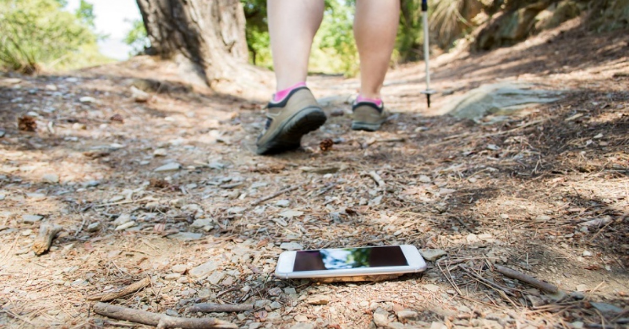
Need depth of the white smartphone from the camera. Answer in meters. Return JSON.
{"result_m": 0.460}
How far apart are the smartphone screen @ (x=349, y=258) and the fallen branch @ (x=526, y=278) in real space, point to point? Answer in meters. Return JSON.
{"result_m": 0.158}
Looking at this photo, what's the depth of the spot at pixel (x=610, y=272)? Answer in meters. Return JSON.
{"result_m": 0.420}
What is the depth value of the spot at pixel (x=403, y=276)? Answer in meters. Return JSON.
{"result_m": 0.451}
